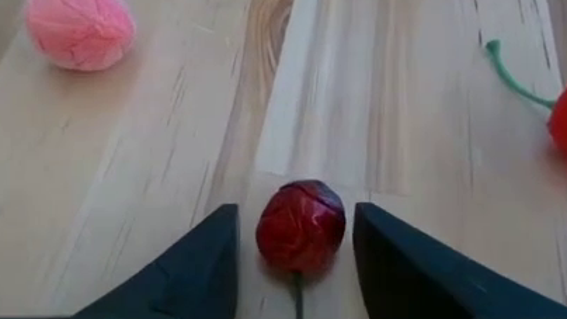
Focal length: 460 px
Q: Could you work out the distance between the dark red cherry at (298, 225) and point (563, 141)?
a. 16.8 cm b. 7.8 cm
A: b. 7.8 cm
Q: What's the camera-distance offset of point (73, 70) beyond point (194, 222)?
a. 2.6 cm b. 1.5 cm
A: a. 2.6 cm
Q: How far apart are point (73, 70) and point (167, 146) in real space, point to point?
a. 4.6 cm b. 6.8 cm c. 10.1 cm d. 3.1 cm
A: a. 4.6 cm
Q: the depth at point (282, 165)?
a. 29.0 cm b. 19.3 cm c. 12.8 cm
A: c. 12.8 cm
Q: checking depth order, point (167, 146) or the dark red cherry at (298, 225) nearer the camera?
a. point (167, 146) b. the dark red cherry at (298, 225)
A: b. the dark red cherry at (298, 225)
Q: Tell me the distance from the viewpoint to point (563, 141).
a. 19.3 cm b. 12.5 cm
A: b. 12.5 cm
